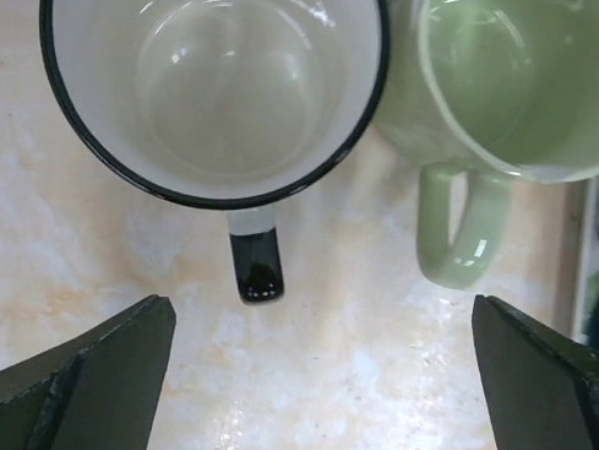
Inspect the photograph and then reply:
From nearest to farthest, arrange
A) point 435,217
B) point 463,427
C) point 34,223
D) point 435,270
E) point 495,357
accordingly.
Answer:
point 495,357 → point 435,270 → point 435,217 → point 34,223 → point 463,427

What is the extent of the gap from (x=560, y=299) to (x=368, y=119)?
0.558 feet

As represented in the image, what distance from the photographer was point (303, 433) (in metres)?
0.248

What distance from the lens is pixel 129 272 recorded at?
235 millimetres

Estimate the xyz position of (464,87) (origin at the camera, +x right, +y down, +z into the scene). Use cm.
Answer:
(7.5, -6.2, 23.7)

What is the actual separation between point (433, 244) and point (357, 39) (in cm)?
8.1

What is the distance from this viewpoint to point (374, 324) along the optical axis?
24.7cm

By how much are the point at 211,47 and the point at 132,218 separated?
0.265ft

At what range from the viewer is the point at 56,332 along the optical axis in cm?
23.4

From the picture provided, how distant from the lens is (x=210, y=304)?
23.9 cm

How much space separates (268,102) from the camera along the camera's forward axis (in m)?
0.232

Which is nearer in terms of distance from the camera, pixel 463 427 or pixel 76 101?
pixel 76 101

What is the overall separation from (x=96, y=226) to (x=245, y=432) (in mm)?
116

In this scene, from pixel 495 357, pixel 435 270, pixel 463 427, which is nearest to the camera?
pixel 495 357

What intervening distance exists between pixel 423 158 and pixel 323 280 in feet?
0.232

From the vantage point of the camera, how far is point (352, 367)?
0.812 feet

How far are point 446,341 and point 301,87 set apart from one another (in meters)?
0.136

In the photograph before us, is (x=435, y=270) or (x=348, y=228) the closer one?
(x=435, y=270)

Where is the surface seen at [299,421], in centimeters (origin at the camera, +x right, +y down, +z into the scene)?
(0.0, 9.3, 24.8)

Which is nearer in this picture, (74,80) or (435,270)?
(74,80)

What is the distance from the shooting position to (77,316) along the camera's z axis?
234 mm

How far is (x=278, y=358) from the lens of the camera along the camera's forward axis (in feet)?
0.801

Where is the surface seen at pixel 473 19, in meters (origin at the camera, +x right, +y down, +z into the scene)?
(0.078, -0.092, 0.236)
